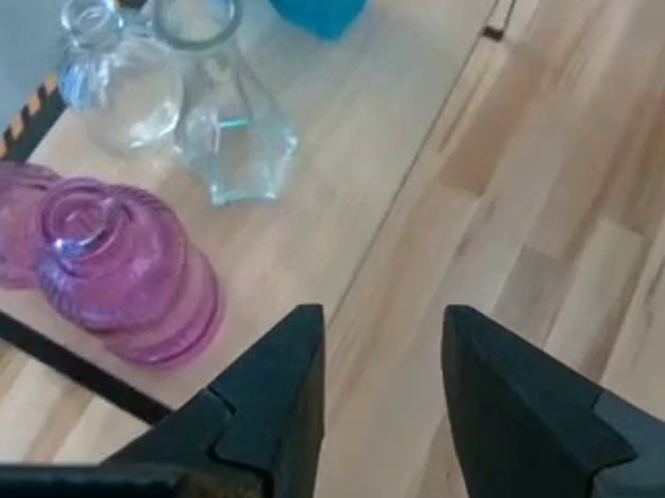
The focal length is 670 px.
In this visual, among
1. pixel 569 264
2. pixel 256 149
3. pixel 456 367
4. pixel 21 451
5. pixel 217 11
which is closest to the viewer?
pixel 456 367

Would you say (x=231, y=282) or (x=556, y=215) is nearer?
(x=231, y=282)

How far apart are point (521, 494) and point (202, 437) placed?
0.121ft

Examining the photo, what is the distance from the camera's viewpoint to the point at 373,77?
0.39 meters

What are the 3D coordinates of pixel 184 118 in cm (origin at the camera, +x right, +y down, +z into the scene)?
(-7.3, -6.4, 32.5)

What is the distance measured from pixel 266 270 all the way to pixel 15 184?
130 millimetres

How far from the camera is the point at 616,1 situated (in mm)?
586

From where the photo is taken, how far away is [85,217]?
0.24m

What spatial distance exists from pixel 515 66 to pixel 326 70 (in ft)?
0.79

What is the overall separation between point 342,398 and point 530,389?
0.41 meters

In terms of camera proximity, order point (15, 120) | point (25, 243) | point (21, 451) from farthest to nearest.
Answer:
point (15, 120) → point (21, 451) → point (25, 243)

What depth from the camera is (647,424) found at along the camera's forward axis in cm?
6.8

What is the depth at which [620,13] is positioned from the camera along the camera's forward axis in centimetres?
58.2

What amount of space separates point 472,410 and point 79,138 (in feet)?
1.13

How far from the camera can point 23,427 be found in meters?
0.47

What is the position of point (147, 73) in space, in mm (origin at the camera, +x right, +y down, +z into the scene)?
(-100, -95, 354)

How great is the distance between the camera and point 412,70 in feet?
1.29

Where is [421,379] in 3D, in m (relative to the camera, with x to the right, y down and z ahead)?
(0.063, 0.093, 0.480)

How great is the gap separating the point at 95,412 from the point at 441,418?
0.800ft

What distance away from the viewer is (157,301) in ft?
0.88

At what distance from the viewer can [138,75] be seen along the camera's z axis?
0.35 metres

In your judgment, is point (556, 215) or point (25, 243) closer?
point (25, 243)

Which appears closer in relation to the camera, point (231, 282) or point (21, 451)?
point (231, 282)
